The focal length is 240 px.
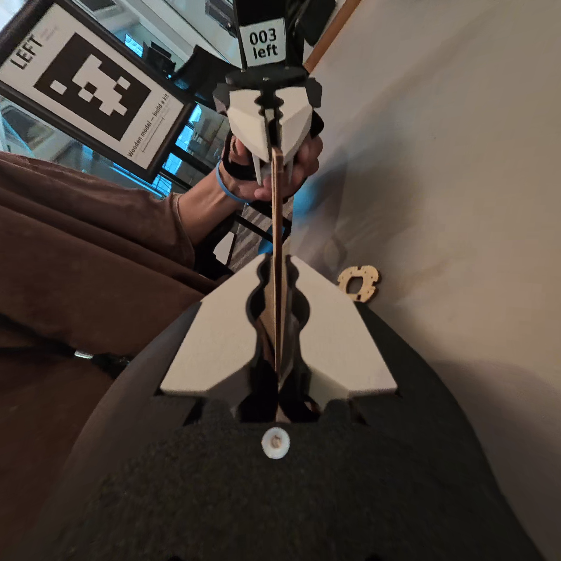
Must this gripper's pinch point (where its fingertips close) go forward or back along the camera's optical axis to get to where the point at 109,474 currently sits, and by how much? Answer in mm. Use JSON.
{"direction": "back", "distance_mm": 104}

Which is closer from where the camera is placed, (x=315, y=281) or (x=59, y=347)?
(x=315, y=281)

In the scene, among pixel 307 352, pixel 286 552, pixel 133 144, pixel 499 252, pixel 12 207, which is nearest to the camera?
pixel 286 552

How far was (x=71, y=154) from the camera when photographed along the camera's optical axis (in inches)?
133.72

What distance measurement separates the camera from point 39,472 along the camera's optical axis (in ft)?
0.60

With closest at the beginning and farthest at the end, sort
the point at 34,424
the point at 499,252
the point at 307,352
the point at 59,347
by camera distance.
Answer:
the point at 307,352 → the point at 499,252 → the point at 34,424 → the point at 59,347

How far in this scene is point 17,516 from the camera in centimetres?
16.6

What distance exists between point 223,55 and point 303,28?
4907 millimetres

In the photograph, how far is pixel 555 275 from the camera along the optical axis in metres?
0.09

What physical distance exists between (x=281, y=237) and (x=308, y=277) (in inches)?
1.35

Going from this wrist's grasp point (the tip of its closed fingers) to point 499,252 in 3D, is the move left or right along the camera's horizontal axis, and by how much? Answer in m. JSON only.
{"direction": "right", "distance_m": 0.099}

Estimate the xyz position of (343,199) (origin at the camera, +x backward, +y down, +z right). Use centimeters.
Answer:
(-22.6, -7.8, 6.0)

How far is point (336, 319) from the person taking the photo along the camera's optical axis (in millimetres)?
87

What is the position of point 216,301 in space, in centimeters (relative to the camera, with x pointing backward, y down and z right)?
(-9.5, 0.9, -2.6)

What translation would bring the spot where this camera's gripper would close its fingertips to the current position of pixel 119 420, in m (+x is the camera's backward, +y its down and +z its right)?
(0.095, 0.049, -0.038)

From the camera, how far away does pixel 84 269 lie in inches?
10.61

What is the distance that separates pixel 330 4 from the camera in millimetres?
567

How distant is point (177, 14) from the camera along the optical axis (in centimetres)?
366.1

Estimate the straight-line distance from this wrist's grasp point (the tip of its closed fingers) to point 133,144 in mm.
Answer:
580

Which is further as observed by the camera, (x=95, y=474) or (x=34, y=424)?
(x=34, y=424)

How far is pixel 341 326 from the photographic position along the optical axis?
84 mm

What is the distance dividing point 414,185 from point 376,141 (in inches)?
3.48

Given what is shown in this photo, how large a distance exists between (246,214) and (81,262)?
293.2 cm

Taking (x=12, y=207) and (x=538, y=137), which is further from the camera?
(x=12, y=207)

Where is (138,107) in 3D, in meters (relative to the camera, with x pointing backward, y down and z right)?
(-0.534, -0.393, -0.323)

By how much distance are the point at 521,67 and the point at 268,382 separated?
260 millimetres

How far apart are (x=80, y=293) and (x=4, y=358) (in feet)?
0.26
